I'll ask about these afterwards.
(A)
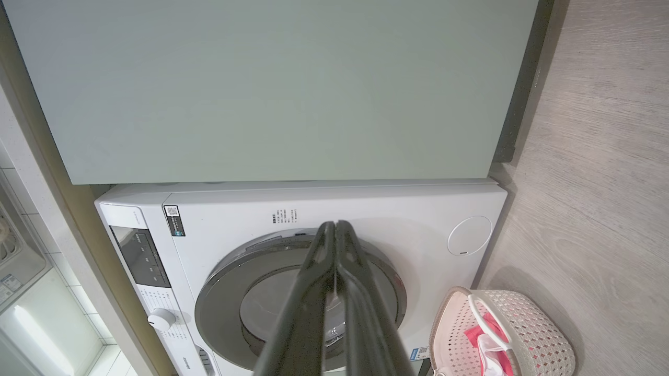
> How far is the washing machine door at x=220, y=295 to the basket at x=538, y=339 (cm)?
62.1 cm
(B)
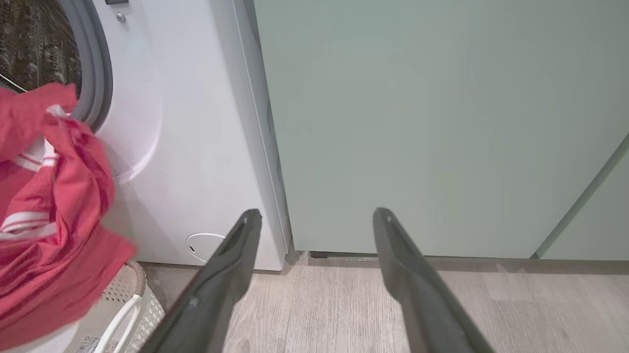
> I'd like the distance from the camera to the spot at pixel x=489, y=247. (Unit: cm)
46.0 cm
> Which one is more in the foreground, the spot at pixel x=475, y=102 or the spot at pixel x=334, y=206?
The spot at pixel x=475, y=102
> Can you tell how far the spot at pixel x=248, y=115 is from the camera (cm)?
33.1 cm
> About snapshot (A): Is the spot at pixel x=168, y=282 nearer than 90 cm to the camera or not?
Yes
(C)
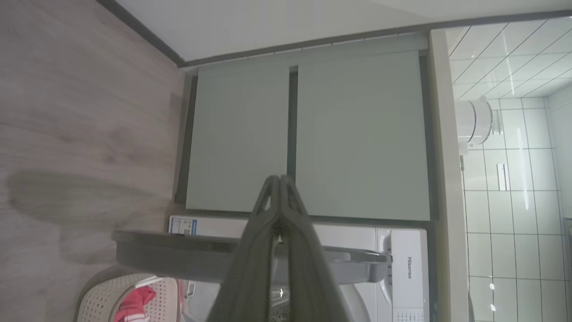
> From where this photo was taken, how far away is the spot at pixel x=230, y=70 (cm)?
73.7 cm
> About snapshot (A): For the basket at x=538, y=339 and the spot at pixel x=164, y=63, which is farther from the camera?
The basket at x=538, y=339
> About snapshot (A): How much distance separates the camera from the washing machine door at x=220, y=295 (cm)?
54.5 cm
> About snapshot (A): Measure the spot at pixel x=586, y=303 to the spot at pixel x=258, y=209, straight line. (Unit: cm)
62.0 cm
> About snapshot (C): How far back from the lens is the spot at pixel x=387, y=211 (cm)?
59.9 cm
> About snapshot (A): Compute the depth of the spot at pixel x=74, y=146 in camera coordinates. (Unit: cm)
40.7 cm
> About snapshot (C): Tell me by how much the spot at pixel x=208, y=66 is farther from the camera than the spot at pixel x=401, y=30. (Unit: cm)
14.9 cm
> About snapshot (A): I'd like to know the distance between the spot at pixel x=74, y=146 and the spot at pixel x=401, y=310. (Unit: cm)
73.6 cm
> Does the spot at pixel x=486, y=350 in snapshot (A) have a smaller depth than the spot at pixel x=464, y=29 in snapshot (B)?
No
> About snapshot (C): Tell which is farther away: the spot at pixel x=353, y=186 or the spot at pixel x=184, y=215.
The spot at pixel x=184, y=215
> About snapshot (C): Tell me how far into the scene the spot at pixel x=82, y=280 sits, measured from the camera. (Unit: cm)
54.4 cm
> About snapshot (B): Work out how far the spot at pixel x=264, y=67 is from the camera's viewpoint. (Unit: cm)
31.9 cm
